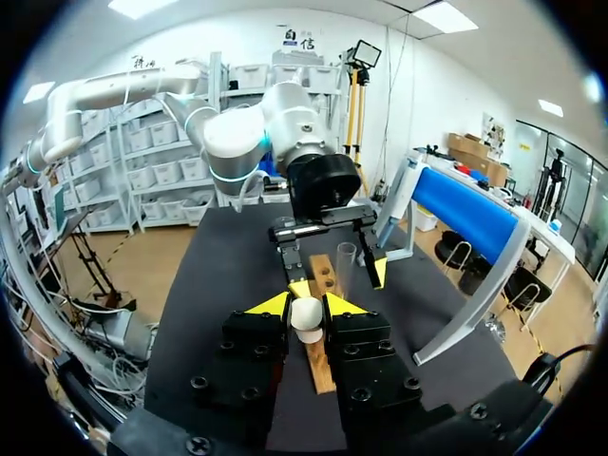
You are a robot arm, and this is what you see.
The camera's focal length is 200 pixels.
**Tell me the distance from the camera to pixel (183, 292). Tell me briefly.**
Estimated at 0.38 m.

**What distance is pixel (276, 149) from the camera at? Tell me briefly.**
Depth: 0.27 m.

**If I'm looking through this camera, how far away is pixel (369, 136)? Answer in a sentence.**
Its depth is about 2.35 m.

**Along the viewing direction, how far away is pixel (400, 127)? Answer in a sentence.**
The depth is 2.36 m.

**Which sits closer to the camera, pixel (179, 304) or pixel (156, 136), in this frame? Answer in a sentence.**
I'd say pixel (179, 304).

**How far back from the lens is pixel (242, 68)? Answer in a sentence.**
It's about 1.28 m away.

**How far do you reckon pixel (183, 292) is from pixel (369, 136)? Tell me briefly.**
Roughly 2.58 m in a straight line.

